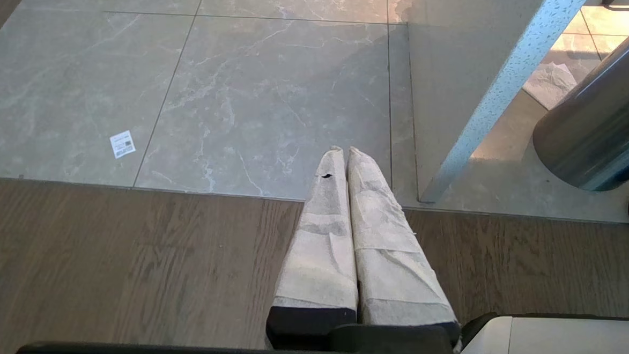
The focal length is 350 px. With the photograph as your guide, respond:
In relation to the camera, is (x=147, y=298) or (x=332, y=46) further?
(x=332, y=46)

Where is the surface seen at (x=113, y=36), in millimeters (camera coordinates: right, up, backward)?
(-624, 437, -1069)

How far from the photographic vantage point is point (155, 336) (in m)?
0.680

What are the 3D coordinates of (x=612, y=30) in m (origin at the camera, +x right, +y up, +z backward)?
(0.915, 0.450, -1.070)

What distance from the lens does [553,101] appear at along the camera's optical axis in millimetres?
944

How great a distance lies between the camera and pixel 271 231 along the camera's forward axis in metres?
0.777

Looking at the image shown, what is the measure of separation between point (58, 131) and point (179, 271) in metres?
0.527

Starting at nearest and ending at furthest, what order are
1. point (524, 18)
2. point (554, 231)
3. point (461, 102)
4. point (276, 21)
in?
point (524, 18) < point (461, 102) < point (554, 231) < point (276, 21)

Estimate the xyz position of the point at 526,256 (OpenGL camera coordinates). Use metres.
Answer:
(0.456, -0.171, -0.750)

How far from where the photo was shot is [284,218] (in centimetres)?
79.1

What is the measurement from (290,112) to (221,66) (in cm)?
26.8

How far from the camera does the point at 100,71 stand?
1001mm

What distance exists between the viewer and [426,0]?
34.22 inches

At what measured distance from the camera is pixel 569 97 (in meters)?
0.775

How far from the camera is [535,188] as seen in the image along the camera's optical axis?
0.822m

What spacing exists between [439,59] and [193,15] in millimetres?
814

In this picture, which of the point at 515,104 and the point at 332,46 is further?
the point at 332,46

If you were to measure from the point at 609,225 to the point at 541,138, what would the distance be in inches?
9.47

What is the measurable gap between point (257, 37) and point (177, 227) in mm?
626

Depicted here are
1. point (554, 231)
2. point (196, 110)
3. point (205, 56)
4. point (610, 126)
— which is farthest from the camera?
point (205, 56)

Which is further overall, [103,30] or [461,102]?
[103,30]

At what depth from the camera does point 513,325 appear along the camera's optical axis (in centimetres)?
45.1

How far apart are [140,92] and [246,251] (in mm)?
560
